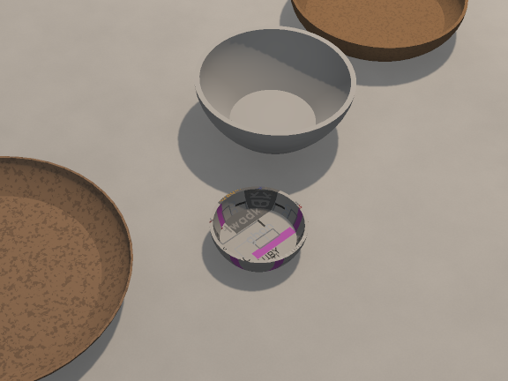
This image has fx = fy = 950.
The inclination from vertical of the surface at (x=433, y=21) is 90 deg.
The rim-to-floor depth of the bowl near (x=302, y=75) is 3 centimeters.
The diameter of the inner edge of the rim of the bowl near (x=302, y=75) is 9 centimeters.
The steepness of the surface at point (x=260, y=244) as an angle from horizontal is 0 deg.
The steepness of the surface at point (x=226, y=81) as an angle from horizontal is 56 deg.
